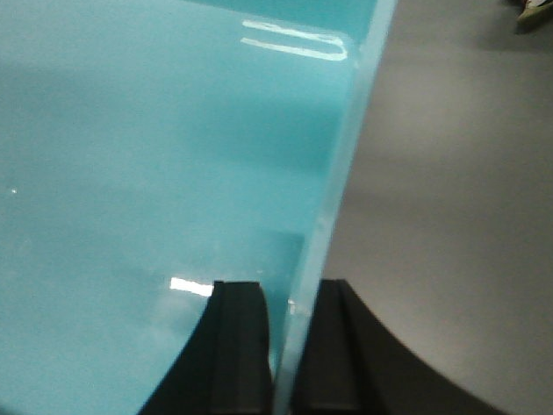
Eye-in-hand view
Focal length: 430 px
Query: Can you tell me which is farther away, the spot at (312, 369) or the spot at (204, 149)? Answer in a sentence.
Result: Of the spot at (312, 369) and the spot at (204, 149), the one farther from the camera is the spot at (204, 149).
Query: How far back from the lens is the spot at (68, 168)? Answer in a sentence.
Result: The distance from the camera to the spot at (68, 168) is 20.7 centimetres.
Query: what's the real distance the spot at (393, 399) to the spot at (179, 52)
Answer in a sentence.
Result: distance from the spot at (393, 399) to the spot at (179, 52) is roughly 19.1 centimetres
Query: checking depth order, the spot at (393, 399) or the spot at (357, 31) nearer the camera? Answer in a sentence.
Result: Of the spot at (357, 31) and the spot at (393, 399), the one nearer the lens is the spot at (393, 399).
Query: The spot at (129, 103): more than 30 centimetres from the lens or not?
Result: nope
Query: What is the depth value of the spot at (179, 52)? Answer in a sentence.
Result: Looking through the camera, the spot at (179, 52) is about 21.0 centimetres away.
